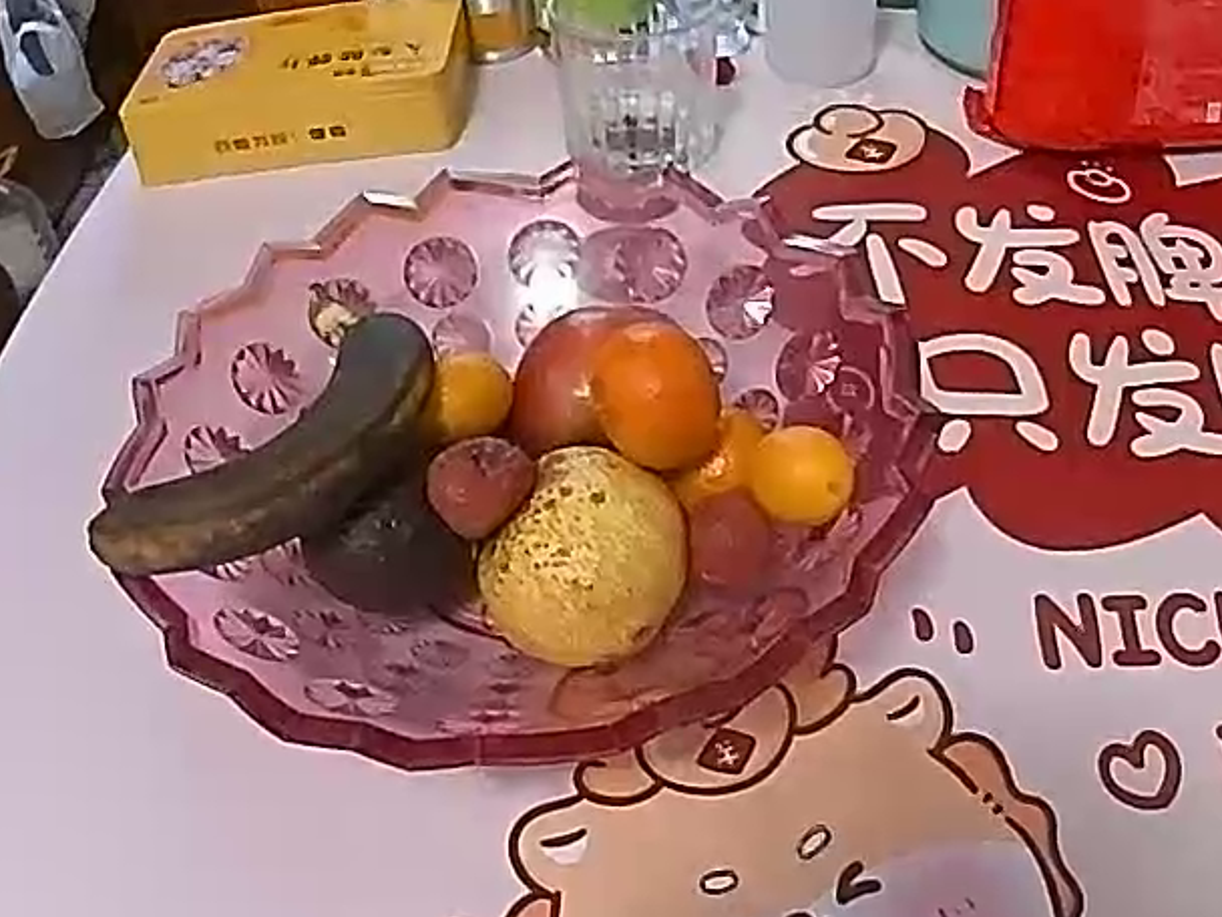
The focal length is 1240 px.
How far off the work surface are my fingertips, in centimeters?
Approximately 22.3 centimetres
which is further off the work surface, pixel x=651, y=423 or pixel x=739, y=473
Pixel x=651, y=423
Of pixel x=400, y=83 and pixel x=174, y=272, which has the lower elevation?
Pixel x=174, y=272
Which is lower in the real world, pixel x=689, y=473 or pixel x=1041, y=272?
Pixel x=1041, y=272
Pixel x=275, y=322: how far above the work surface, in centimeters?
Approximately 5.1 centimetres
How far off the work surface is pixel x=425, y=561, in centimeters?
Approximately 4.3 centimetres
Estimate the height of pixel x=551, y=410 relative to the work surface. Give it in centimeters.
Approximately 5.4 centimetres
